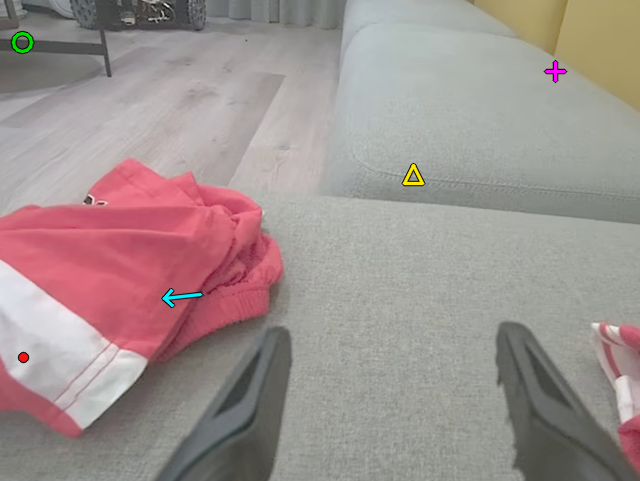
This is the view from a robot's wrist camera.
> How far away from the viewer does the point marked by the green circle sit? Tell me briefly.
Roughly 233.7 cm.
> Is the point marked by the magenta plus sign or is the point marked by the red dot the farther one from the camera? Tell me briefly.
The farther one is the point marked by the magenta plus sign.
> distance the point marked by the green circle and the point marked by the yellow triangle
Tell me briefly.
Somewhere around 227.4 cm.
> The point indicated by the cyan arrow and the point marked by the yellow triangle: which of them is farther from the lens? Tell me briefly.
That would be the point marked by the yellow triangle.
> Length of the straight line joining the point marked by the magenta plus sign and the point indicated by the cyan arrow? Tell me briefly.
Just about 108.5 cm.
